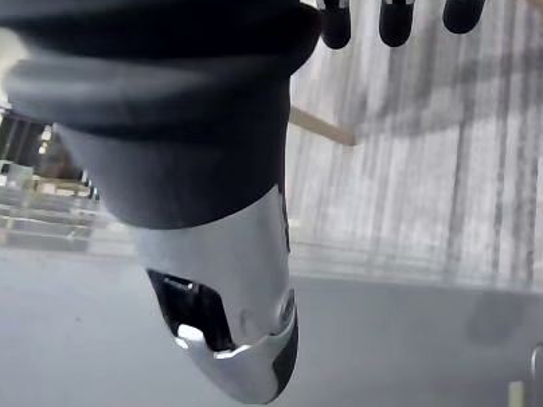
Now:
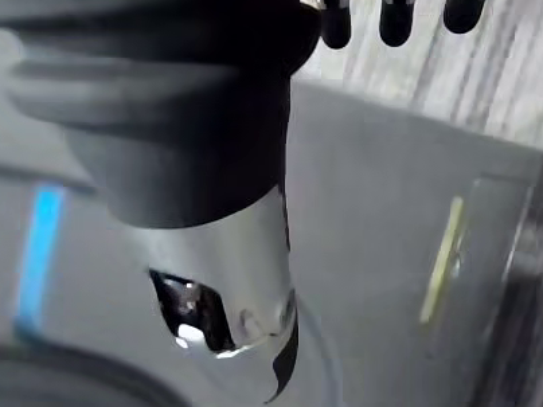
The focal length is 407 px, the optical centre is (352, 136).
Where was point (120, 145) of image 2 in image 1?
on the gripper
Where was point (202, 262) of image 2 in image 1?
on the gripper
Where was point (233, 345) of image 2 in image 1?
on the gripper
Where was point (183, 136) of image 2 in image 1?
on the gripper
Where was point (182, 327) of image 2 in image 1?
on the gripper
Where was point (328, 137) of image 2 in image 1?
[328, 336]
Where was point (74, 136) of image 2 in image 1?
on the gripper
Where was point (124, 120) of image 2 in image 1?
on the gripper
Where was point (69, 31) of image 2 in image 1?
on the gripper
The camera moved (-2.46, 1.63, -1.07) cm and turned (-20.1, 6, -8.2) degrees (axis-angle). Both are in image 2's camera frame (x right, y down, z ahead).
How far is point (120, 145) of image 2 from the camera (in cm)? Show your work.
Match in image 1: it moves with the camera, so can't triangulate
Depth: about 5.5 cm
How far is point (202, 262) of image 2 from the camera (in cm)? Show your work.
Match in image 1: it moves with the camera, so can't triangulate
Depth: about 6.5 cm
